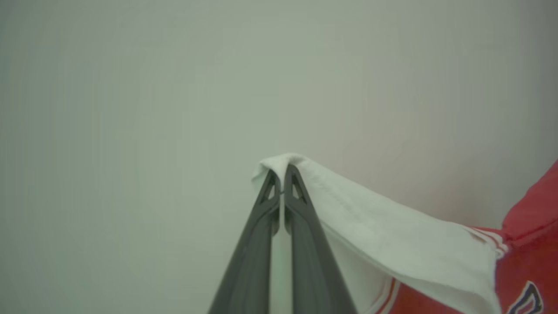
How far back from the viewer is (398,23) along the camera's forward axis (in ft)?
1.256

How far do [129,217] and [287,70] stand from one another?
310 millimetres

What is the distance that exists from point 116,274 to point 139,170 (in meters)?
0.132

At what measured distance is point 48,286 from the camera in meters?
0.240

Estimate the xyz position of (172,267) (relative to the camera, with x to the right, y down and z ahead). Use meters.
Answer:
(-0.136, 0.152, 0.270)

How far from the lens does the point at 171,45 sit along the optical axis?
29.4 cm

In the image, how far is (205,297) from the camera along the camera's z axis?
27.3 centimetres

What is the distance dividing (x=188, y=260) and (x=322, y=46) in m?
0.383

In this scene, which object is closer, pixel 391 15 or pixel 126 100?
pixel 126 100

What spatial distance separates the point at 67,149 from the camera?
0.846 ft

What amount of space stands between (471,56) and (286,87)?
40.5cm

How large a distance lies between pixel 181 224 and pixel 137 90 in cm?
19.0

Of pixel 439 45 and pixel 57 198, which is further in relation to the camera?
pixel 439 45

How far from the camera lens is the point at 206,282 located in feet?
0.900

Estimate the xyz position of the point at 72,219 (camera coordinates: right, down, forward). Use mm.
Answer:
(-261, 88, 258)

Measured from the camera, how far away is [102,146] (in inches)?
10.60

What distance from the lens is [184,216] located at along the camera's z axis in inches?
11.56

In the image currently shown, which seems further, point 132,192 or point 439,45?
point 439,45

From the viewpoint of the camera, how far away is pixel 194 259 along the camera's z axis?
278mm

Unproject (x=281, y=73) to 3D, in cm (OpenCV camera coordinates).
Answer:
(0.6, -12.1, 33.7)

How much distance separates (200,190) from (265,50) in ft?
0.766
